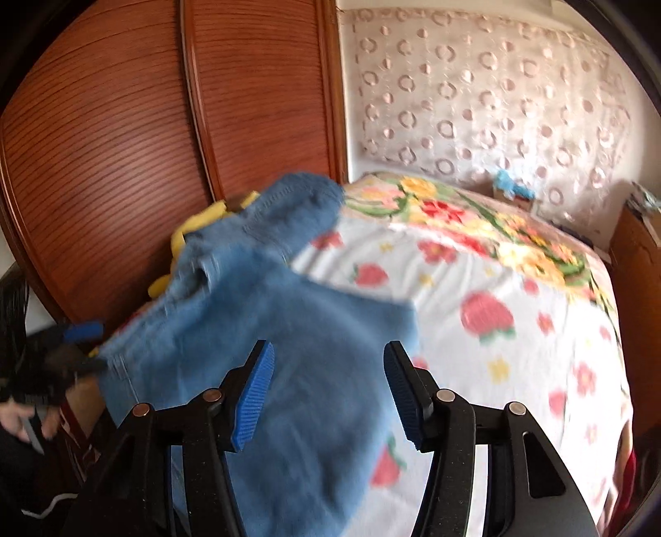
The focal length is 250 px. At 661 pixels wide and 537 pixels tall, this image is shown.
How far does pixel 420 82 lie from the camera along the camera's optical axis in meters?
1.337

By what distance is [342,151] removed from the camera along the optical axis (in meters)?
1.236

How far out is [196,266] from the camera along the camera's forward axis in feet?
0.908

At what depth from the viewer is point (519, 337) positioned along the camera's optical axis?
28.0 centimetres

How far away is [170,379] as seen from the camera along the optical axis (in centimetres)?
20.3

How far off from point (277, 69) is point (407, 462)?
115.0 cm

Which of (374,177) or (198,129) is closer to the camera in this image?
(198,129)

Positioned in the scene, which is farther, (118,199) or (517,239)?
(517,239)

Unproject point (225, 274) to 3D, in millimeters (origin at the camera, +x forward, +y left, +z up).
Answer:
(297, 124, 14)

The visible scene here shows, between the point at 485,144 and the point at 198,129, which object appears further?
the point at 485,144

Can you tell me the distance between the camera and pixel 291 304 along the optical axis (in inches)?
11.50

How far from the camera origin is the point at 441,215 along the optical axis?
40.70 inches

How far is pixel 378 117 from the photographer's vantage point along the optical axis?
1728 millimetres

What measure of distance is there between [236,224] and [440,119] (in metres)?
1.813

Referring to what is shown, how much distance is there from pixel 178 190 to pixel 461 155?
1.815m

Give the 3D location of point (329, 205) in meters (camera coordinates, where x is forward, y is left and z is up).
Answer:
(0.442, -0.004, 0.142)

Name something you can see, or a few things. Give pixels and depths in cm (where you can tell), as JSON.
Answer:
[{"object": "flowered bedsheet", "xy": [496, 298], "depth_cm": 33.2}, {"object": "pants", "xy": [289, 351]}]

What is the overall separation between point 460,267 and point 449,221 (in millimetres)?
730
